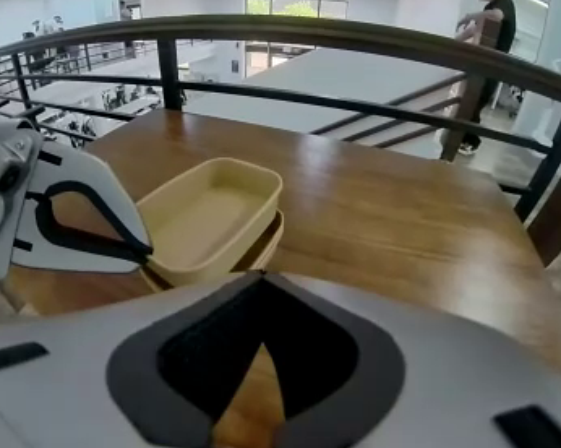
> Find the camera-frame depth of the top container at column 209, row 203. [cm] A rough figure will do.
Maybe 30 cm.
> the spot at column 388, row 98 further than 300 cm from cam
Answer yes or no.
No.
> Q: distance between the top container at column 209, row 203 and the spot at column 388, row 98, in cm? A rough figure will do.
approx 223 cm
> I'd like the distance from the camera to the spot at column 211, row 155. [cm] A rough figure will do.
The depth is 51 cm.
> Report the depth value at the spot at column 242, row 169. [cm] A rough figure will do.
The camera is 30 cm from the spot at column 242, row 169.
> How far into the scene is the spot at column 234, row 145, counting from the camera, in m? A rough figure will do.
Depth: 0.54 m.
